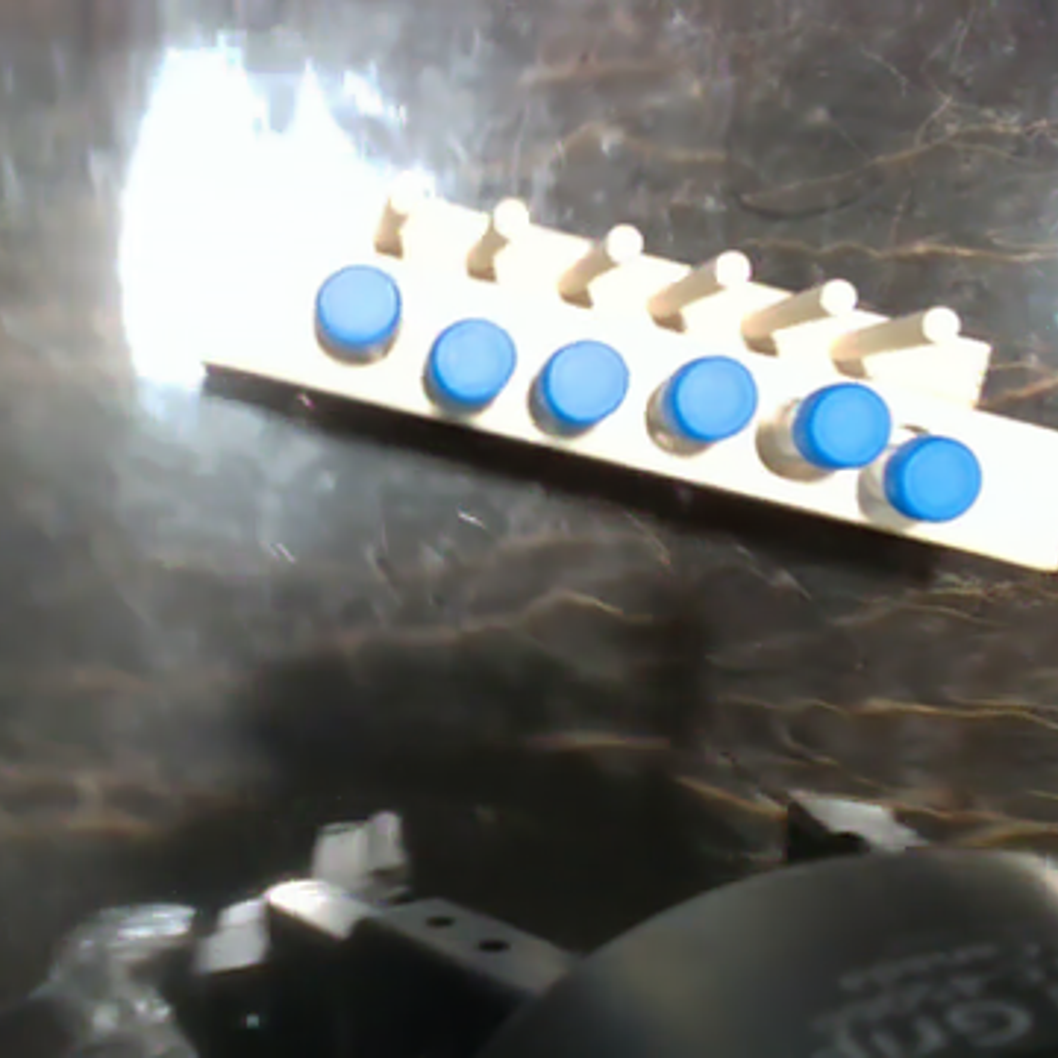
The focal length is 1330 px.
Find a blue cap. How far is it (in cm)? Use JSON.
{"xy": [841, 424], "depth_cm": 31.3}
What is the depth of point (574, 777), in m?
0.432
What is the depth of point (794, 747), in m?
0.435
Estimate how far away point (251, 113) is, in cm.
40.9
